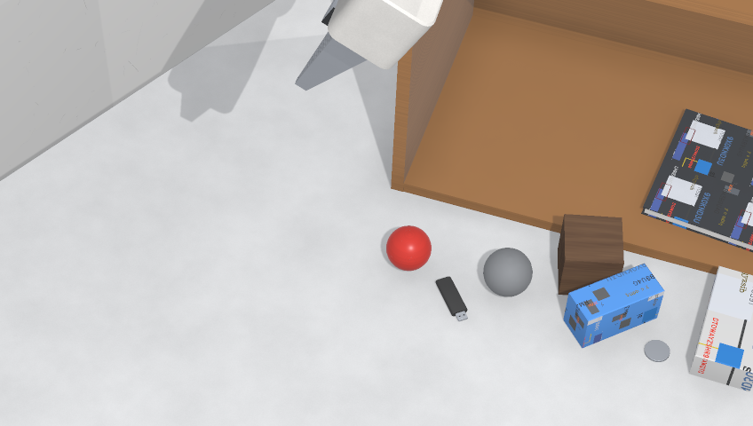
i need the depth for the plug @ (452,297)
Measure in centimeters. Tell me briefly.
About 130 centimetres.
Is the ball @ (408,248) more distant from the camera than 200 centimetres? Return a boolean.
False
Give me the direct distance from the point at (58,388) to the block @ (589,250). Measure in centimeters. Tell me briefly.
roughly 43 centimetres
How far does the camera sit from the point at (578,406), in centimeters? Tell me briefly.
124 centimetres from the camera.
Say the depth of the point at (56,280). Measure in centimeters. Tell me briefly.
I'd estimate 130 centimetres.
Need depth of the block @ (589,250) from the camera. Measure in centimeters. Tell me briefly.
Around 128 centimetres.
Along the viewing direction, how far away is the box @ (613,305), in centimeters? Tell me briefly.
Estimated at 126 centimetres.
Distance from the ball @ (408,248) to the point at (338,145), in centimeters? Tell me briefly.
15 centimetres
